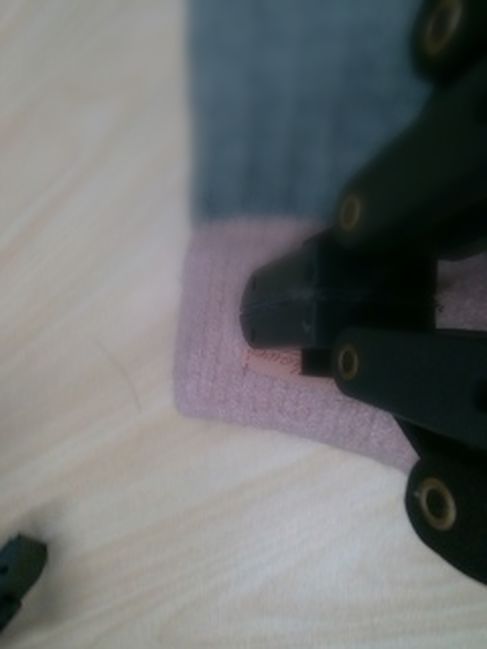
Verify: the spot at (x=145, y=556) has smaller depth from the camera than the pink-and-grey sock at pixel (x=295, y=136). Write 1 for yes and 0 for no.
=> 0
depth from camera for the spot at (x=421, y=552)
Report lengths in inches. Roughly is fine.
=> 5 in, roughly.
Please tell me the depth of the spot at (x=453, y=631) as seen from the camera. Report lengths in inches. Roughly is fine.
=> The spot at (x=453, y=631) sits about 4 in away.
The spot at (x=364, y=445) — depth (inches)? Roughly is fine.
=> Roughly 4 in from the viewpoint.
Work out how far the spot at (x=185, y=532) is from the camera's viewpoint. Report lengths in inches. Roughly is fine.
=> Roughly 6 in.
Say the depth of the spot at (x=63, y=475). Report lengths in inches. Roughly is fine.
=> The depth is 6 in.
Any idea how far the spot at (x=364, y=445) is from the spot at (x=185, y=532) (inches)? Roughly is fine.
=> roughly 3 in
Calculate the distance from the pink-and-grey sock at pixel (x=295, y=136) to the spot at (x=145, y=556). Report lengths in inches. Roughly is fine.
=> ~6 in
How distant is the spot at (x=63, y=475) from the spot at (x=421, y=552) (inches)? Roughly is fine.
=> About 5 in, straight-line.
